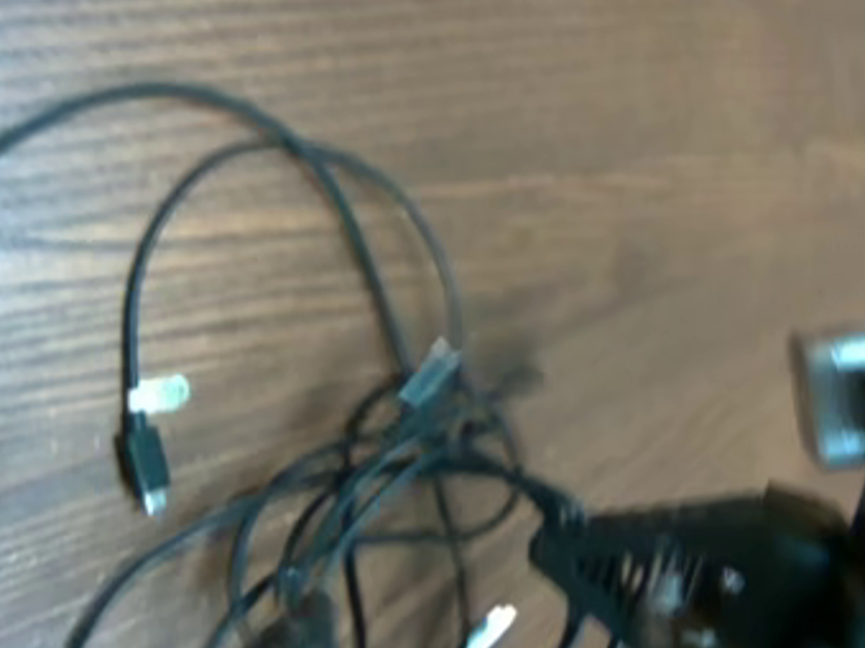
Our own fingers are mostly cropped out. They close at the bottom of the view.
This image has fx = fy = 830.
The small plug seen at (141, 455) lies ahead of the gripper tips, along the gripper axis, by 0.154 m.
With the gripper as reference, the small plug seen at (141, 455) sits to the left.
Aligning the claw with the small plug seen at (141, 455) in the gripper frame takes 0.118 m left and 0.079 m down.
